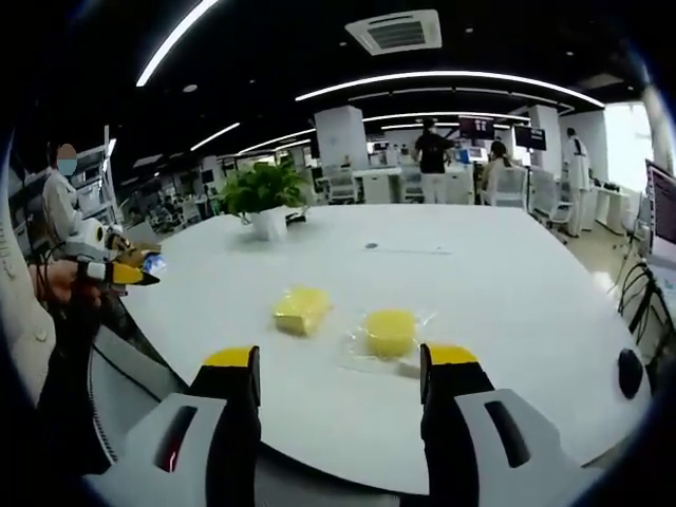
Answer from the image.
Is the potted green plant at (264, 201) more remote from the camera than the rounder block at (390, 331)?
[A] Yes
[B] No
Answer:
[A] Yes
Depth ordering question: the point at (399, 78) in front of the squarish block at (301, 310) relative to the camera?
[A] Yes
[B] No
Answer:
[B] No
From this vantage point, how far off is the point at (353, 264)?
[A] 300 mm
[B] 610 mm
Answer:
[B] 610 mm
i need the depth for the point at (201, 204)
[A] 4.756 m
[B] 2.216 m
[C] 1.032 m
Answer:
[A] 4.756 m
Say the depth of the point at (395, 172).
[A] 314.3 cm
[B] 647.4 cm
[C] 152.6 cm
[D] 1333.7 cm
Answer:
[A] 314.3 cm
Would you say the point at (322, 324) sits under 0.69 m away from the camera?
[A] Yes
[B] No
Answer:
[A] Yes
